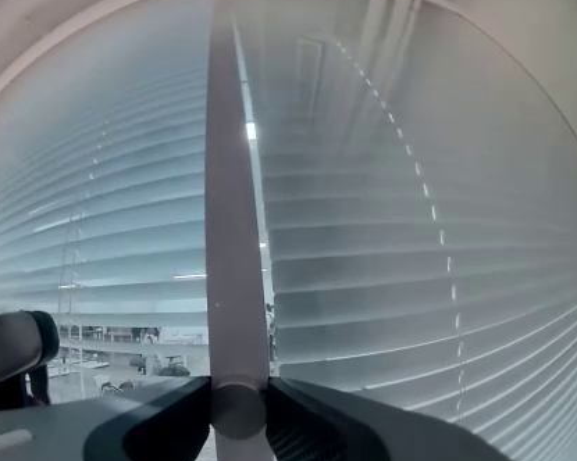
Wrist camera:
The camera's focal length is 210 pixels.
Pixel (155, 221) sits 158 millimetres from the camera.
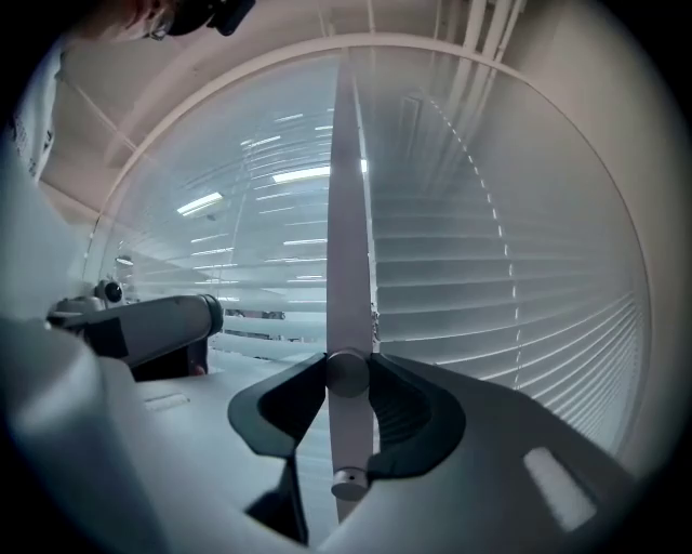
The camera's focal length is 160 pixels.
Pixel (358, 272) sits 112 millimetres from the camera.
